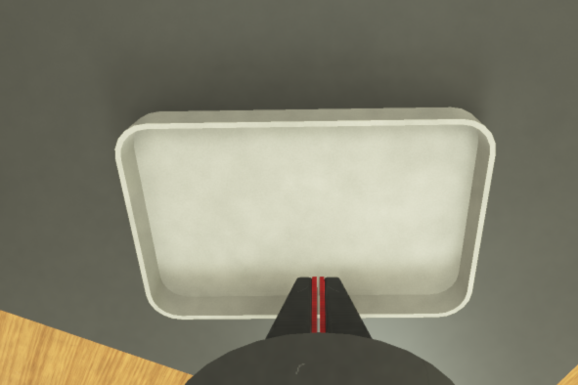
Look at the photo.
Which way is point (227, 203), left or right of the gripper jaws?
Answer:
left
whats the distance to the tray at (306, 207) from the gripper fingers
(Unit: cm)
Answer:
7.4
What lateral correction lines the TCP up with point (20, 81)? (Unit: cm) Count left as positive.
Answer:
15.5
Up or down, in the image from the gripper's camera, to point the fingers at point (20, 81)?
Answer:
up
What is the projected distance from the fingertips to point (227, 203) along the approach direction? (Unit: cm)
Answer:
7.3
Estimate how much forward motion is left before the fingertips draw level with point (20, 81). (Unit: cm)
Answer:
7.3
